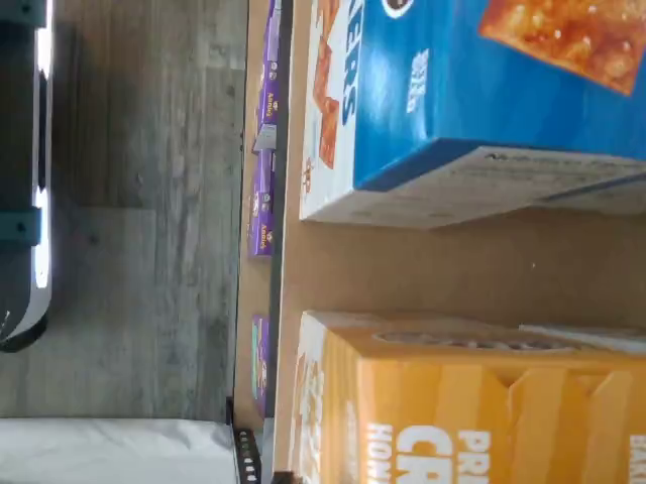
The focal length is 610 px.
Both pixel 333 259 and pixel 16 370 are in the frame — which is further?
pixel 16 370

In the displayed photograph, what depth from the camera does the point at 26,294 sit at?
671 mm

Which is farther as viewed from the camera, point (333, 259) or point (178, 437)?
point (178, 437)

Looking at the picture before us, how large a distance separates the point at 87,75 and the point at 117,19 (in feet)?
0.35

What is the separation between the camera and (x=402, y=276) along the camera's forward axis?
0.34m

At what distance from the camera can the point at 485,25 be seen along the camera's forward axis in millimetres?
124

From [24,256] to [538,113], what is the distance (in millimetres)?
665

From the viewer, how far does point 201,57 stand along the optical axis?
3.438ft

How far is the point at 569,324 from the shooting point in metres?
0.36

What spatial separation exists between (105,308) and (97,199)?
17.9 centimetres

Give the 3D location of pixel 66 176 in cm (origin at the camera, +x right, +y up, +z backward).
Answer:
(-43.2, 12.4, -99.7)

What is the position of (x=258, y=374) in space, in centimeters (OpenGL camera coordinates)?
(-10.3, -17.2, -86.3)

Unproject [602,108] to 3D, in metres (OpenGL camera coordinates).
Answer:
(0.055, 0.029, -0.125)

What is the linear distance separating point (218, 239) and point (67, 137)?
0.960ft

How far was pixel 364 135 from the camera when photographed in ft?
0.62

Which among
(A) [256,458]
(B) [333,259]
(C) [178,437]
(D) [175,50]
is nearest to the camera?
(B) [333,259]

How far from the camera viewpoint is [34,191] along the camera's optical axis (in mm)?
686

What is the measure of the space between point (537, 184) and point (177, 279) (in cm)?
91.1

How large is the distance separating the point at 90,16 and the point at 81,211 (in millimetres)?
324

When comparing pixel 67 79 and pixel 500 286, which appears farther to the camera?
pixel 67 79

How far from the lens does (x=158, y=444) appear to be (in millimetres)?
935

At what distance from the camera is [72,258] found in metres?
0.99

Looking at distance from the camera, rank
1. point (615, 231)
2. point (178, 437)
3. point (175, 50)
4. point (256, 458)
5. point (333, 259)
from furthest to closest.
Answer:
point (175, 50) → point (178, 437) → point (256, 458) → point (615, 231) → point (333, 259)
